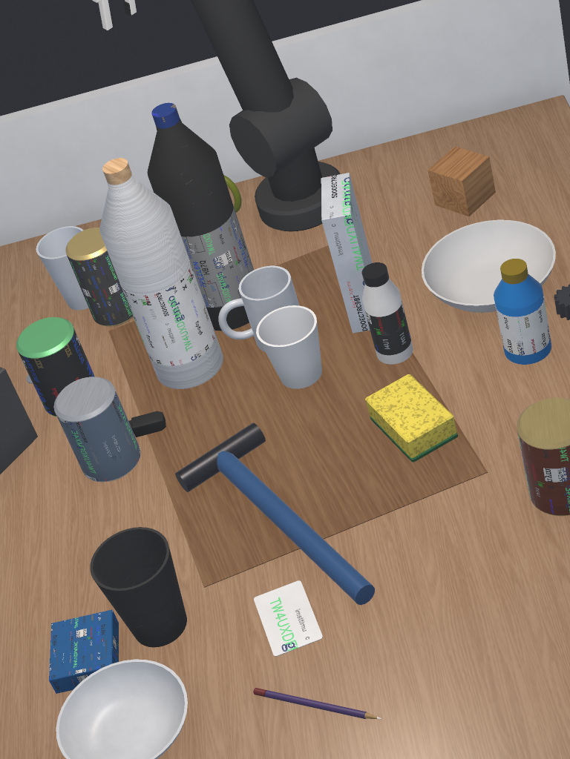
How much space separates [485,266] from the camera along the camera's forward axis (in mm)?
1942

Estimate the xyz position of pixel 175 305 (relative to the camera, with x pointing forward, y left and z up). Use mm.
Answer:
(1826, 131, 89)

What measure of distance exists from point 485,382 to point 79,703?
0.600 m

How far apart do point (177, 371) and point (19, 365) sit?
10.09 inches

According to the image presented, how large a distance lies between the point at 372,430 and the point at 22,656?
47.1cm

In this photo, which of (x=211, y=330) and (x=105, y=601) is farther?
(x=211, y=330)

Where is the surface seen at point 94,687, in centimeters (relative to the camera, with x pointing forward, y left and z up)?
(156.6, 19.5, -31.5)

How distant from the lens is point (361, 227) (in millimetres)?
1880

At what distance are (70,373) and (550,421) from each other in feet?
2.043

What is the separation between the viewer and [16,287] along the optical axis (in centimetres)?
216.0

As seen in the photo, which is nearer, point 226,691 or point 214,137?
point 226,691

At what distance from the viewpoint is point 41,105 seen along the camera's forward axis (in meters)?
2.126

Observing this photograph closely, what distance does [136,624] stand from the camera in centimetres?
158.3

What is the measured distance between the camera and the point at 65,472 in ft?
6.069

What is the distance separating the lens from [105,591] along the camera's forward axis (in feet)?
5.088

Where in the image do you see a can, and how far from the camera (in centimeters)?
(98, 279), 198.1 centimeters

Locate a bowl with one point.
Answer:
(479, 259)

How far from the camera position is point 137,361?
6.472 ft
